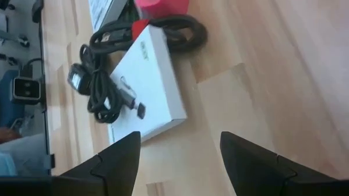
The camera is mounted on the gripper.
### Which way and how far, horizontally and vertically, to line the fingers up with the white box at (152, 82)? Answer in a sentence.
The move is 0.020 m to the left and 0.020 m up.

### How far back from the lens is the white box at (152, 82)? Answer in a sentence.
I'd estimate 0.151 m.

